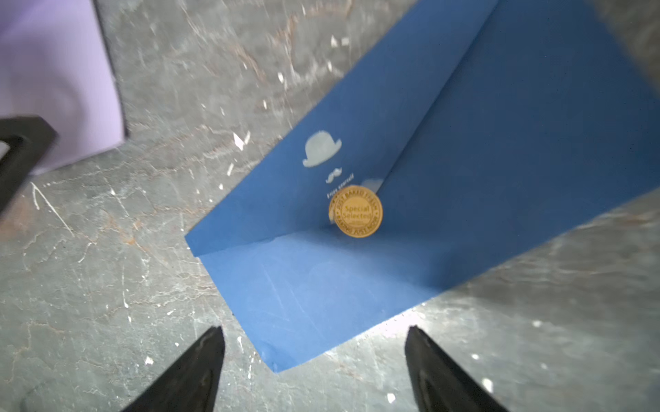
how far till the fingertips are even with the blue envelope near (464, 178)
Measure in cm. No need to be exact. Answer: About 3 centimetres.
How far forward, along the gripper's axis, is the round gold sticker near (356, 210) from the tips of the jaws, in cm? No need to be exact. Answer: 4 centimetres along the approach axis.
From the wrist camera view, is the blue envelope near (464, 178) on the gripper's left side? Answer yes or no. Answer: No
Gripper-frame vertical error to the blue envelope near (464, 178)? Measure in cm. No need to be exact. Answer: Go 5 centimetres up.
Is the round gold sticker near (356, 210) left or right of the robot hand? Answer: Pretty sure it's right.
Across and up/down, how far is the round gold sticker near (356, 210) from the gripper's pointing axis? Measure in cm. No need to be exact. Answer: It's 2 centimetres right and 3 centimetres up.
